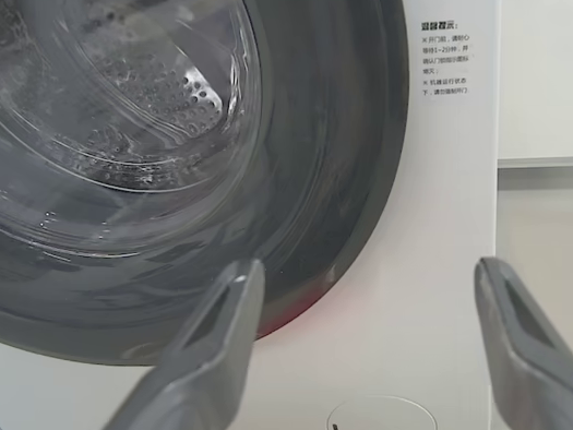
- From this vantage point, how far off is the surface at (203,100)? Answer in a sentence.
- Relative to the camera, the surface at (203,100) sits at a depth of 43.5cm.
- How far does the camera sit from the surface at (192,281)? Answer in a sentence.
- From the lens, the surface at (192,281) is about 44.0cm away.
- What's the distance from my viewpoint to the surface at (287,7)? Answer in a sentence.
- The surface at (287,7) has a depth from the camera of 33.4cm.
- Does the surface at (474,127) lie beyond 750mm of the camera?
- no
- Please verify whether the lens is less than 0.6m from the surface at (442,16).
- yes
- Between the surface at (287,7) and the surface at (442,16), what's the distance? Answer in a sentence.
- Measured in 3D, the distance from the surface at (287,7) to the surface at (442,16) is 9.2cm.
